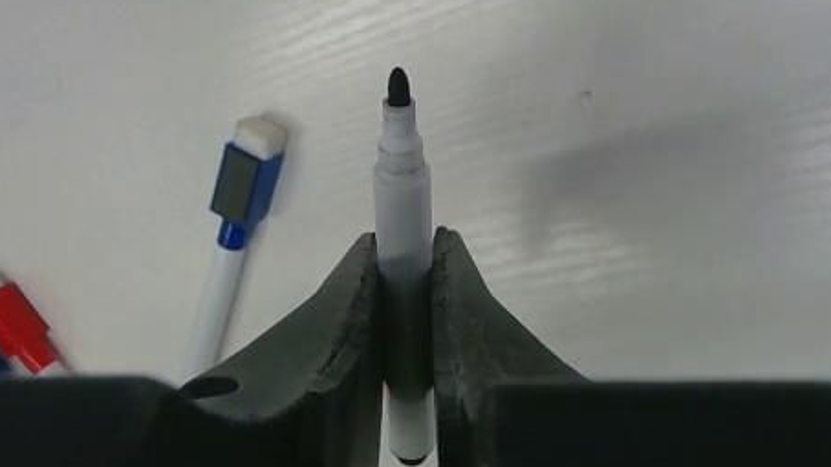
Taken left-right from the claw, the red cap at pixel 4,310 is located 15.0cm left.
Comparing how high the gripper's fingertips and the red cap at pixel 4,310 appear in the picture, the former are higher.
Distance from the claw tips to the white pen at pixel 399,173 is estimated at 3.2cm.
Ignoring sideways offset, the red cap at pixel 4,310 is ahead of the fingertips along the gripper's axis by 4.2cm.
